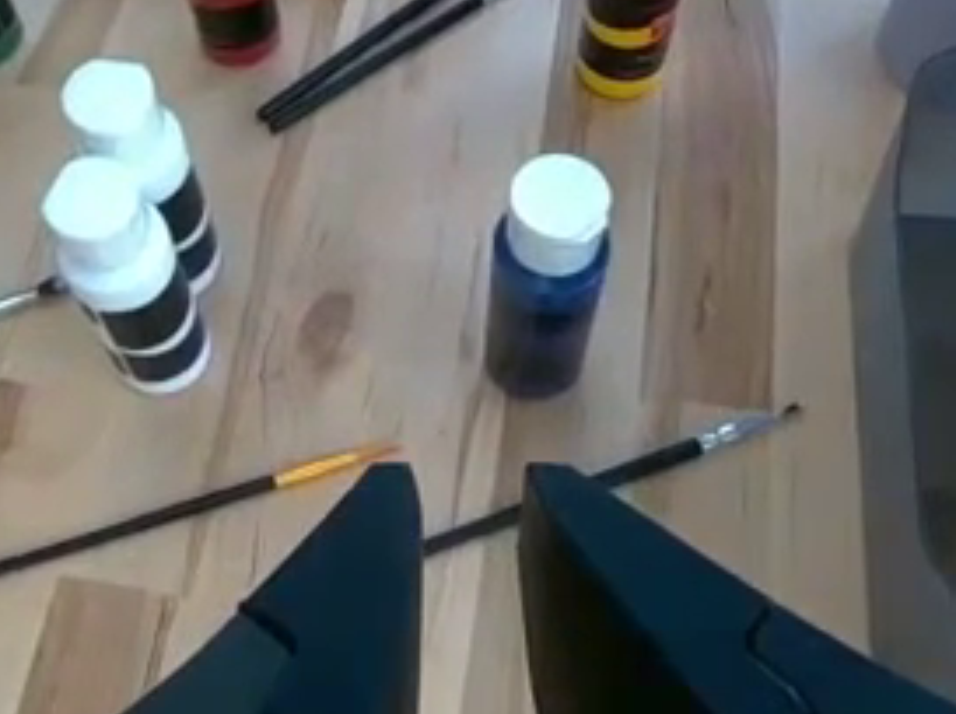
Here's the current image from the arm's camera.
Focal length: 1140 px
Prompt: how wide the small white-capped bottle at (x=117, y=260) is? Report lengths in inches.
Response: Around 1.2in across.

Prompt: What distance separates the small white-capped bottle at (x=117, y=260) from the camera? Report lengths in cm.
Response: The depth is 31.7cm.

